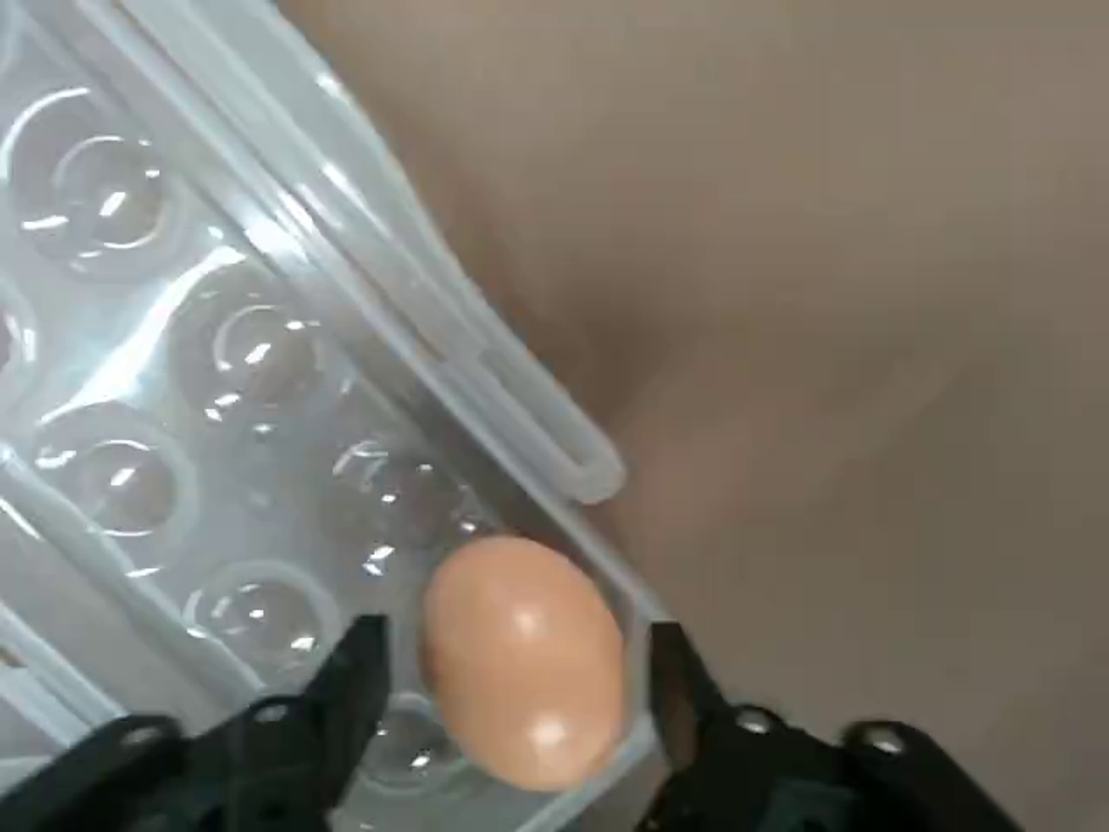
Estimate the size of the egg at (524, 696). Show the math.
Physical size ≈ 4.8 cm
Endpoints: (524, 539), (524, 787)
Apparent size = 787 − 539 = 248 px
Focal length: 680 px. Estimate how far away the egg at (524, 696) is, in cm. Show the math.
Depth = focal length × physical size / apparent size = 680 × 4.8 / 248 = 13.2 cm
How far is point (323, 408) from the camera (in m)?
0.16
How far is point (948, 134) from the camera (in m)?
0.16
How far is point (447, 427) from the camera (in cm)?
15.8
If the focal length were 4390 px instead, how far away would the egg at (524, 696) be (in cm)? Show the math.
Depth = focal length × physical size / apparent size = 4390 × 4.8 / 248 = 85.0 cm
